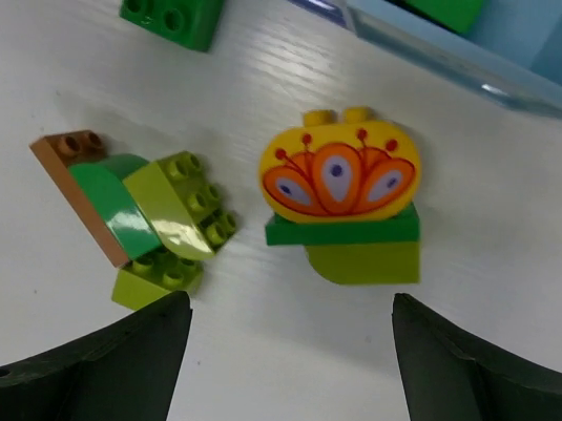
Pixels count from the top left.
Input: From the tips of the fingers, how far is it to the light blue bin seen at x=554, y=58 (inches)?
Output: 5
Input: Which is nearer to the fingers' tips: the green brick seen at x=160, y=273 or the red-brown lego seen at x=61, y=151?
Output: green brick
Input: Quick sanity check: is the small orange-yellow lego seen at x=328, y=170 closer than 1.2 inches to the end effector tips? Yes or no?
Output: No.
